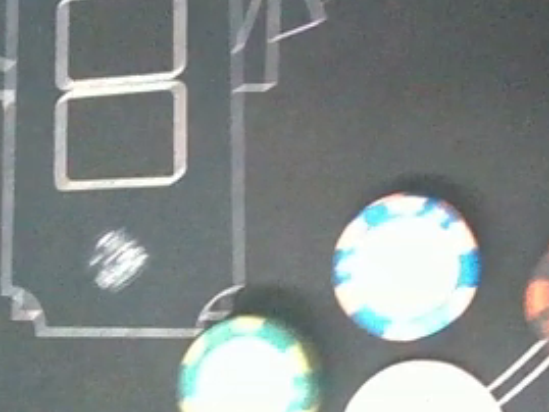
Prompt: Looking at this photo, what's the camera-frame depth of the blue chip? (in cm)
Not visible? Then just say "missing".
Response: Approx. 22.8 cm

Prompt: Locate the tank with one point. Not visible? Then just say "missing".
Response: missing

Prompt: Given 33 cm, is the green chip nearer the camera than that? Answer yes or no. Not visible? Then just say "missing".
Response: Yes

